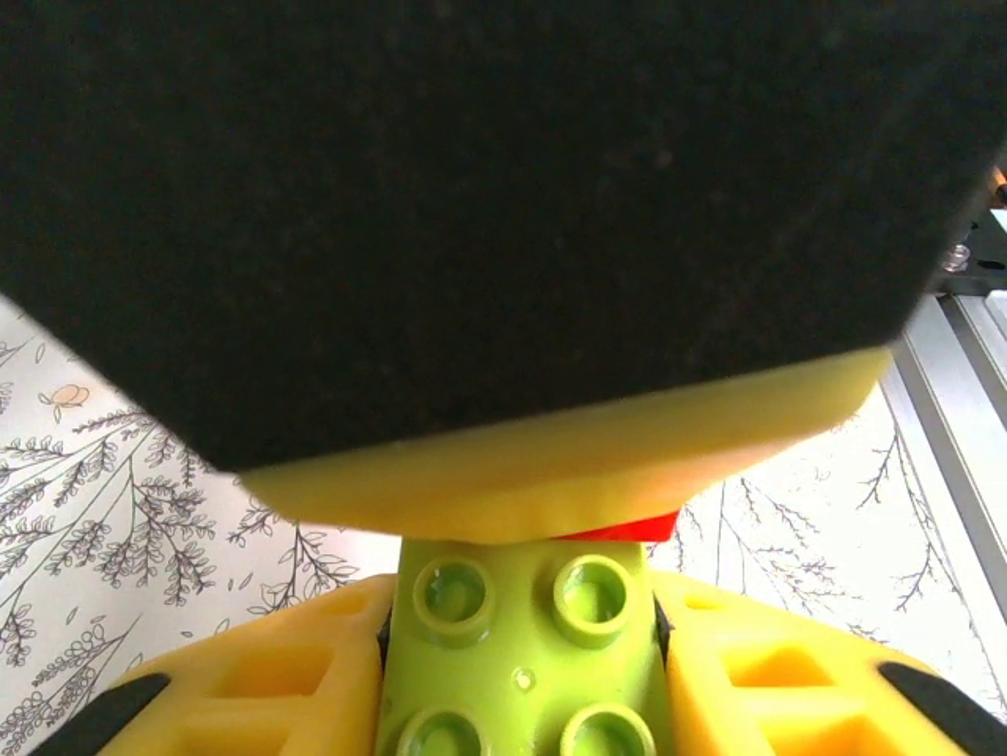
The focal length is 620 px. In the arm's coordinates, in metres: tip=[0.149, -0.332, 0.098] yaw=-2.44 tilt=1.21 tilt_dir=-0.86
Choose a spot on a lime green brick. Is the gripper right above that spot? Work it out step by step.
Lime green brick: pixel (521, 622)
Going straight down, the gripper lands at: (520, 603)
Offset right in the picture ≈ 0.001 m
Offset up in the picture ≈ -0.011 m
Picture right, in the arm's axes = (cos(yaw), sin(yaw)) = (cos(-2.44), sin(-2.44)) = (-0.764, -0.645)
Picture up, in the arm's axes = (-sin(yaw), cos(yaw)) = (0.645, -0.764)
Move = offset right * picture right + offset up * picture up = 0.001 * (-0.764, -0.645) + (-0.011) * (0.645, -0.764) = (-0.008, 0.008) m
Target = tip + move = (0.149, -0.332) + (-0.008, 0.008) = (0.141, -0.324) m
Length of the move = sqrt((-0.008)^2 + 0.008^2) = 0.011 m
Lined up (within 0.02 m)? 0.011 < 0.02, so yes
